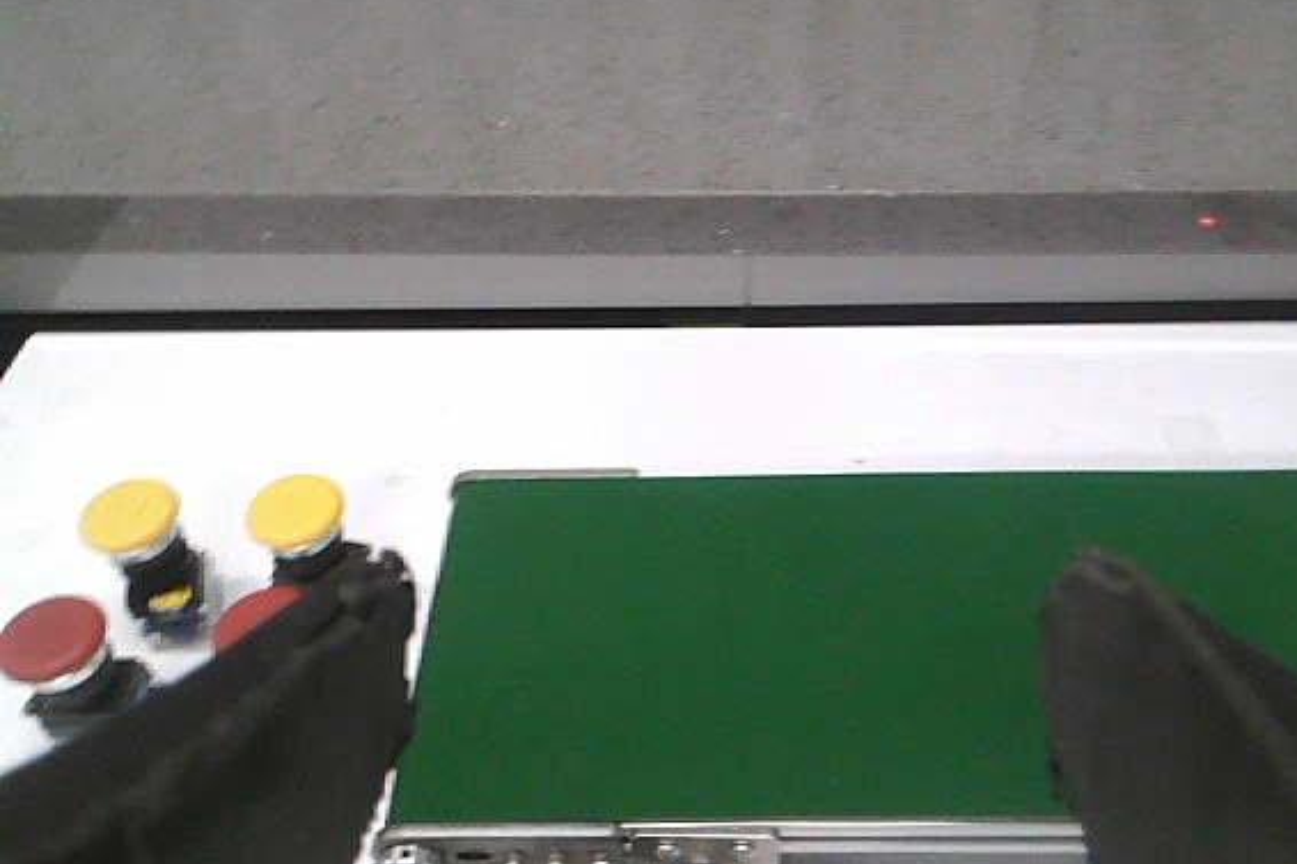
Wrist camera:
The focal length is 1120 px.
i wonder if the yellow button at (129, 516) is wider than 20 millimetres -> yes
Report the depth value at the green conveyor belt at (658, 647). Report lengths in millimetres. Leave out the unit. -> 417
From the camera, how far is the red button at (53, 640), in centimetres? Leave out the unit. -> 41.4
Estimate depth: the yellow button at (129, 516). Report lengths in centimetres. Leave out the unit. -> 45.8
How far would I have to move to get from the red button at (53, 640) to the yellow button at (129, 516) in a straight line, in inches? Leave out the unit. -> 2.3
